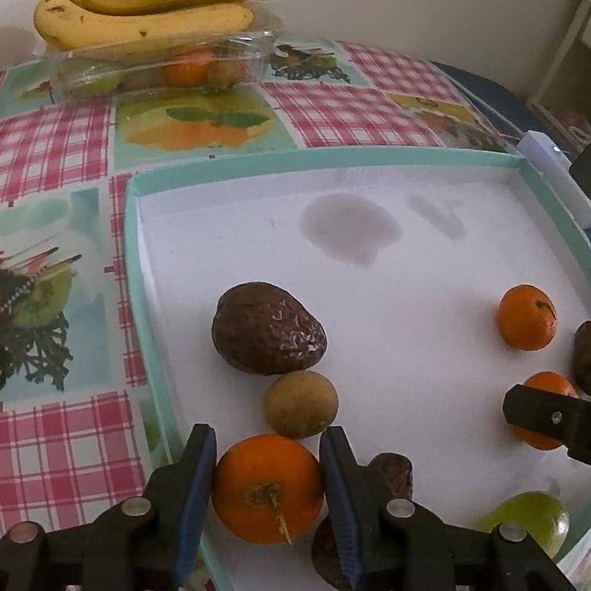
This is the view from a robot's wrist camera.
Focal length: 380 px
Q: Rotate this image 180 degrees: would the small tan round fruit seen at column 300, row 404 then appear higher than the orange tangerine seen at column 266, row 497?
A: no
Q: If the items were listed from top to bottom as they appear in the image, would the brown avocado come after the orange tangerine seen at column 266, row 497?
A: no
